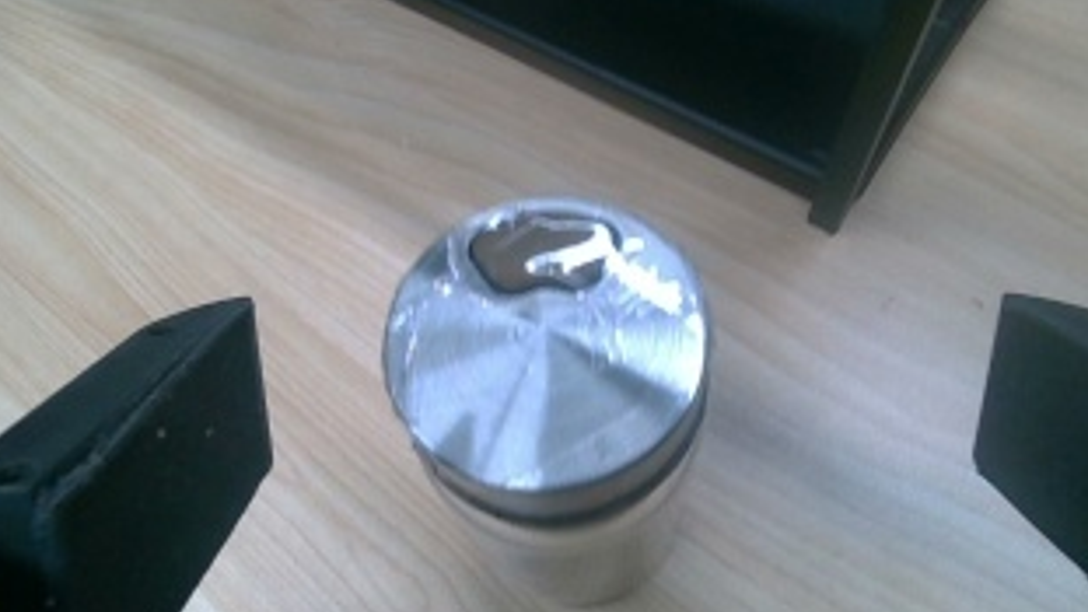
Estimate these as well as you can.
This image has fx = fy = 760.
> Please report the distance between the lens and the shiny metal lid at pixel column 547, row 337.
12.3 cm
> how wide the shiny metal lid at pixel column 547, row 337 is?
5.2 cm
